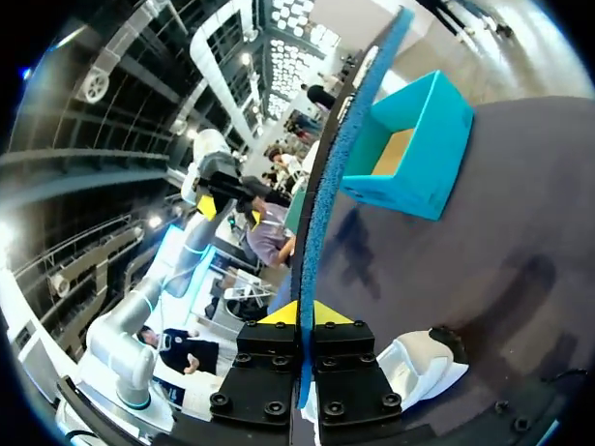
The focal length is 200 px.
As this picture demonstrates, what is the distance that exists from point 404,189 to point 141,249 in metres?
7.729

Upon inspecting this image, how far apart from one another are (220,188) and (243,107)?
323.94 inches

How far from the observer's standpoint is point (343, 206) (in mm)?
742

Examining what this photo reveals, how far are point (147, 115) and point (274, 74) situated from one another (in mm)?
4905

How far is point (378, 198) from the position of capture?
0.448m

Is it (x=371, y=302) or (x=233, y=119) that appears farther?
(x=233, y=119)

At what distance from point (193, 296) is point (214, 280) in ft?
6.714

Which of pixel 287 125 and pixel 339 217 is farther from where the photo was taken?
pixel 287 125

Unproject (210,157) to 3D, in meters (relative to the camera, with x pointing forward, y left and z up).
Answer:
(0.423, 0.202, 0.152)

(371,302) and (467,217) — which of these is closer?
(467,217)

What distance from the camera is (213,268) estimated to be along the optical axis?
418.3 cm

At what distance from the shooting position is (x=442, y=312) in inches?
8.81

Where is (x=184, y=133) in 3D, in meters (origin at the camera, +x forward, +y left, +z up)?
(5.896, 4.010, 3.135)

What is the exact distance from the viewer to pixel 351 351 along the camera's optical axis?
0.232ft

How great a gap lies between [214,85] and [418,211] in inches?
285.52

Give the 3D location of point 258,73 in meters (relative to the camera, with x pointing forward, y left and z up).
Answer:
(6.496, 1.629, 6.042)

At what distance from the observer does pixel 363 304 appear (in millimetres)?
399

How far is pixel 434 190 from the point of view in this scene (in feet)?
0.978

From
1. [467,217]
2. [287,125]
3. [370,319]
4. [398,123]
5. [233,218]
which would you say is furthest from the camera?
[287,125]

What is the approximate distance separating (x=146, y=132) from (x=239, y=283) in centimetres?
524.2

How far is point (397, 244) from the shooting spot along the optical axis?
0.396 m

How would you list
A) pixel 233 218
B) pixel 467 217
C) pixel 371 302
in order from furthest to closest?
pixel 233 218 > pixel 371 302 > pixel 467 217

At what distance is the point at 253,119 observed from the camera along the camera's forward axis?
7.196 metres
